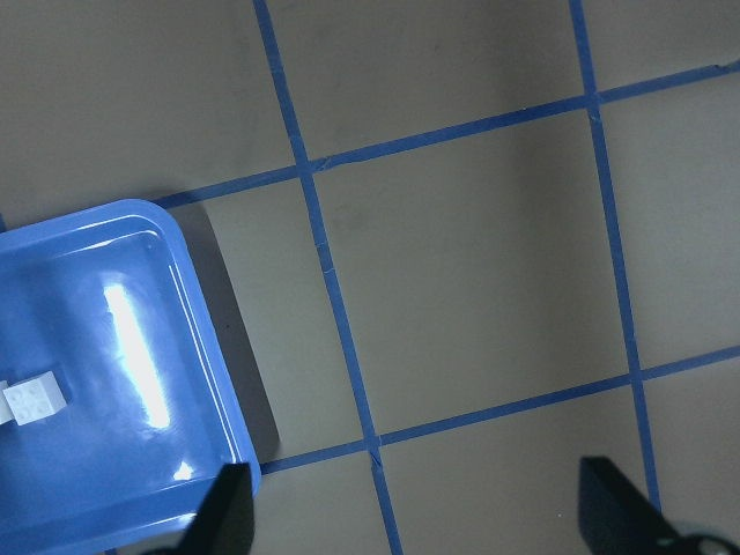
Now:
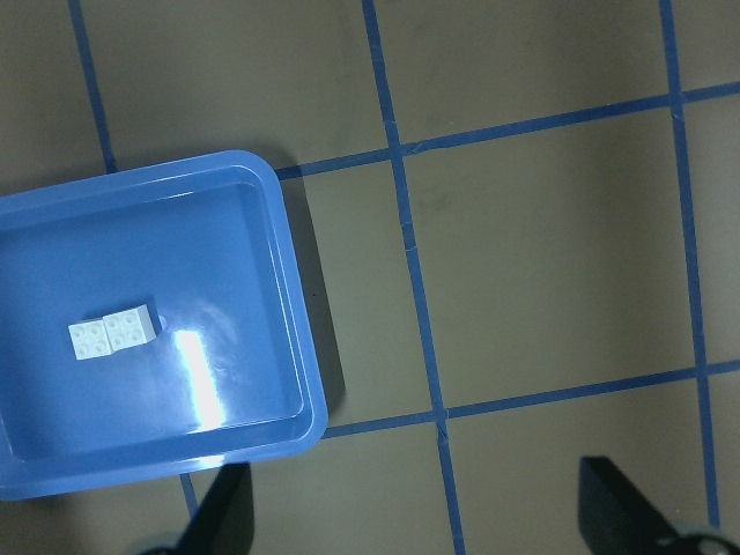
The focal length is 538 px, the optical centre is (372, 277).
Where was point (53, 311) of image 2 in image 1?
out of view
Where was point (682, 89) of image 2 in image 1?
[598, 89]
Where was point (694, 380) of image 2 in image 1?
[629, 387]
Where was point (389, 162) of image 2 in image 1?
[297, 180]
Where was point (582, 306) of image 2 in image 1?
[511, 320]
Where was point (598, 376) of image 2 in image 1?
[532, 390]
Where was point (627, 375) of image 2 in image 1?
[561, 386]
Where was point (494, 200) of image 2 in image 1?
[412, 215]
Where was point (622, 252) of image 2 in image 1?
[548, 261]
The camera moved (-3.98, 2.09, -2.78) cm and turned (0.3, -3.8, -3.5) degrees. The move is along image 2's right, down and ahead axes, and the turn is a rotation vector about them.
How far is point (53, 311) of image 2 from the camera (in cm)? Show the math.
Same point in image 1: out of view, so can't triangulate
Depth: about 48.7 cm
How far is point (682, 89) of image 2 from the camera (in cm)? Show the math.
Same point in image 1: (598, 89)
Lens distortion: small
With the camera's turn undone = (598, 89) rotated by (-0.3, 3.8, 3.5) degrees = (652, 102)
Disparity in x = 652 - 682 = -30 px
Pixels from centre = 652 - 372 = 280 px
Depth = (focal length * move right - pixels from centre * move ahead) / disparity = (538 * (-3.98) - 280 * (-2.78)) / (-30) = (-2141.24 - (-778.4)) / (-30) = -1362.84 / (-30) = 45.4 cm
